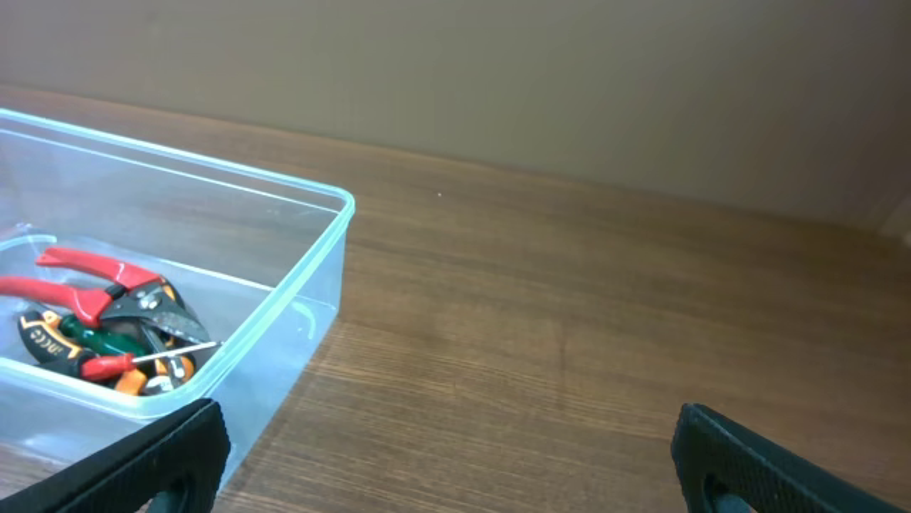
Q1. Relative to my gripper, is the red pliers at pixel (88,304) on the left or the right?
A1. The answer is left.

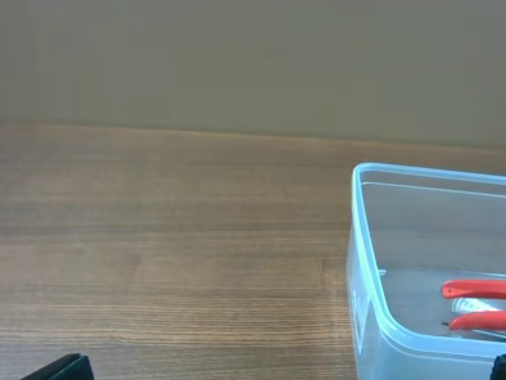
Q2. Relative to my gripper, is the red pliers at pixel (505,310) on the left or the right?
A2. The answer is right.

